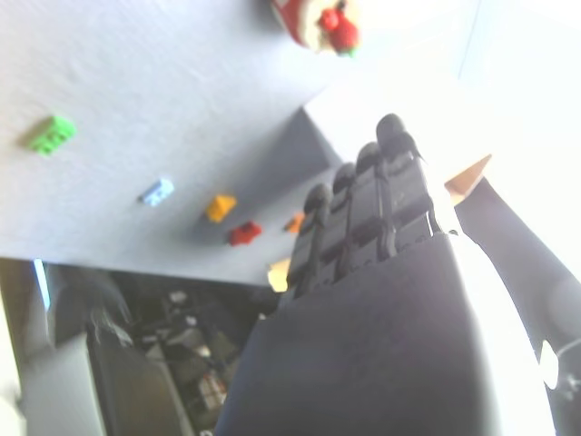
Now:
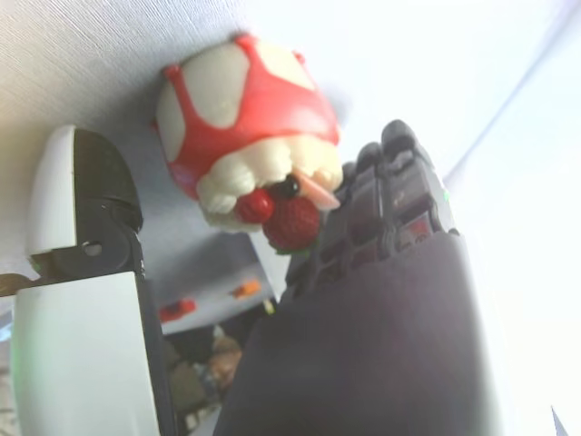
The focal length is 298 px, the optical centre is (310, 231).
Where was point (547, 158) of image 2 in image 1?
[521, 39]
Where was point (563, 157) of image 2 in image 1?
[531, 33]
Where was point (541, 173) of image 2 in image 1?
[520, 54]
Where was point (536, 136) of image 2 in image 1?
[509, 24]
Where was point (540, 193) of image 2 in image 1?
[524, 73]
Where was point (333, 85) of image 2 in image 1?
out of view
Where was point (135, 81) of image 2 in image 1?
out of view
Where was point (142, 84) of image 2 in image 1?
out of view
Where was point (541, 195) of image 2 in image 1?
[526, 75]
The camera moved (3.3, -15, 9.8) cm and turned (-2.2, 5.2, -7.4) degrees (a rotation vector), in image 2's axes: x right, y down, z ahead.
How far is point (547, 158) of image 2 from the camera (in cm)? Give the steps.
Match in image 1: (521, 39)
Lens distortion: small
Without the rotation = (521, 39) rotated by (2.2, -5.2, 7.4) degrees = (509, 61)
Disparity in y = 61 − 158 = -97 px
Pixels from centre = 61 − 231 = -170 px
Depth = (focal length × move down − pixels from centre × move ahead) / disparity = (298 × (-15) − (-170) × 9.8) / (-97) = (-4470 − (-1666)) / (-97) = -2804 / (-97) = 28.9 cm
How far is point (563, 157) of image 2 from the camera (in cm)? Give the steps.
Match in image 1: (531, 33)
Lens distortion: small
Without the rotation = (531, 33) rotated by (2.2, -5.2, 7.4) degrees = (519, 57)
Disparity in y = 57 − 157 = -100 px
Pixels from centre = 57 − 231 = -174 px
Depth = (focal length × move down − pixels from centre × move ahead) / disparity = (298 × (-15) − (-174) × 9.8) / (-100) = (-4470 − (-1705.2)) / (-100) = -2764.8 / (-100) = 27.6 cm
